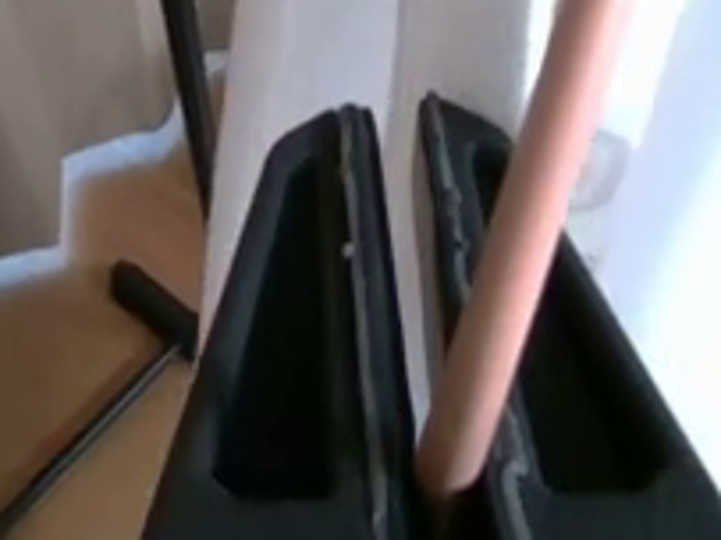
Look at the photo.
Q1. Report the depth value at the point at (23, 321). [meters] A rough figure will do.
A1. 1.28 m

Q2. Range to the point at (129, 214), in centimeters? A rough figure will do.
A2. 134 cm

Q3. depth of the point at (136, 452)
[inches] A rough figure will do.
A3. 48 in

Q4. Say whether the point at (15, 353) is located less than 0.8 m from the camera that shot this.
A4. no

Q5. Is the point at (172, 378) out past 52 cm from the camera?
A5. yes

